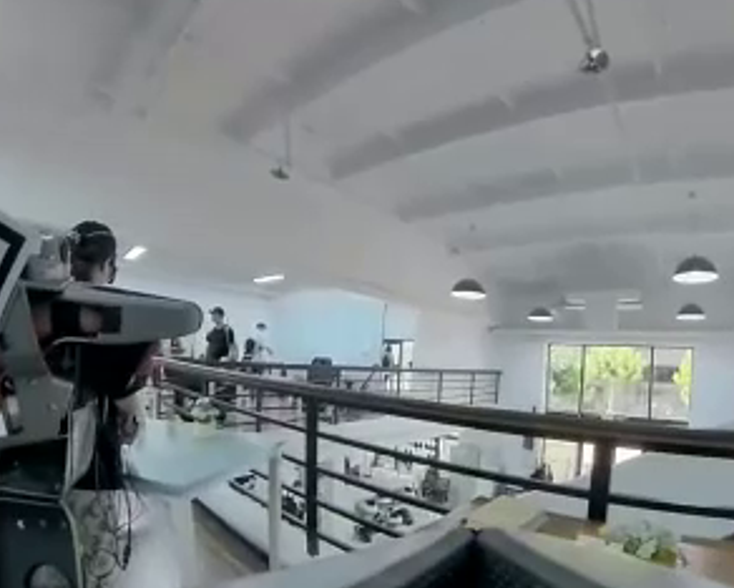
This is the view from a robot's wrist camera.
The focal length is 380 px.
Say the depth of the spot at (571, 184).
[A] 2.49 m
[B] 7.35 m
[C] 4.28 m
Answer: C
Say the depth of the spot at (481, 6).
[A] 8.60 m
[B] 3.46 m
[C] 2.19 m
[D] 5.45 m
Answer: C
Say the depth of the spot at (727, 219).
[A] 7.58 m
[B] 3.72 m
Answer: B
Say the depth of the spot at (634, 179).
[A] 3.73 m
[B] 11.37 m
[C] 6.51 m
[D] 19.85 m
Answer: A
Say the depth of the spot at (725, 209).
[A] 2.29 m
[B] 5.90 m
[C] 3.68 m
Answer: C
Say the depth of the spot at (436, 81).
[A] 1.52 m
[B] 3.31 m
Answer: B
